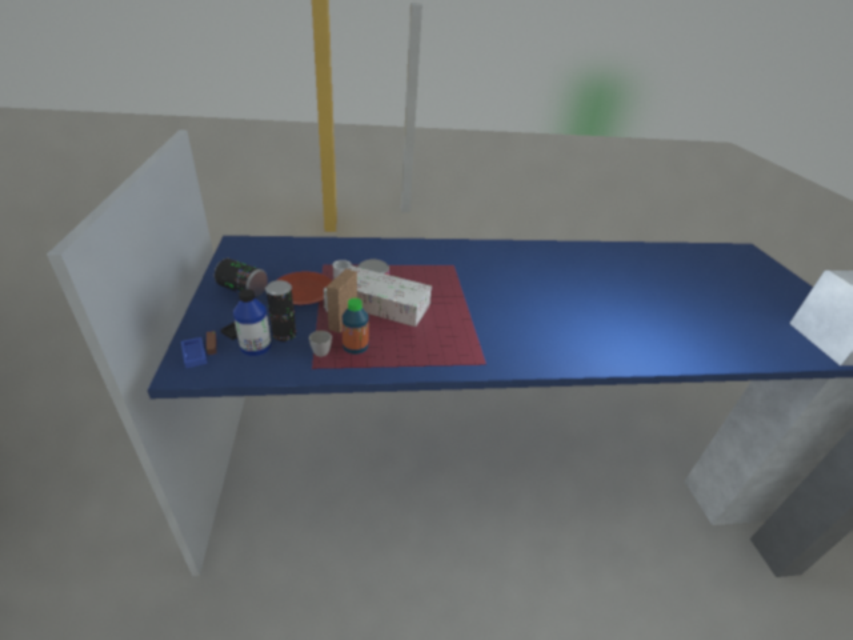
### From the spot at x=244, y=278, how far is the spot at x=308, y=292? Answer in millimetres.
158

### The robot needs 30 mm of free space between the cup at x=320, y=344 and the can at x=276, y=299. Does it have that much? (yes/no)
yes

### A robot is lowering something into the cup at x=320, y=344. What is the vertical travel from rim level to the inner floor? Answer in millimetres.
39

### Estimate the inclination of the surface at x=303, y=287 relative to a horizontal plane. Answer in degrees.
0

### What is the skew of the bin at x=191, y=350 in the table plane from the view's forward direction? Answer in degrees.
31

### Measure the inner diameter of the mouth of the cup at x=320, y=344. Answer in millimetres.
43

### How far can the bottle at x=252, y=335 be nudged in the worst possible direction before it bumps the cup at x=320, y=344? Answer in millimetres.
90

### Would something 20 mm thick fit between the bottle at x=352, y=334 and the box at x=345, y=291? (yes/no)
yes

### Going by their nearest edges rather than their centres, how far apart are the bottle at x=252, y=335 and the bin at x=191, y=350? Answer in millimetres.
70

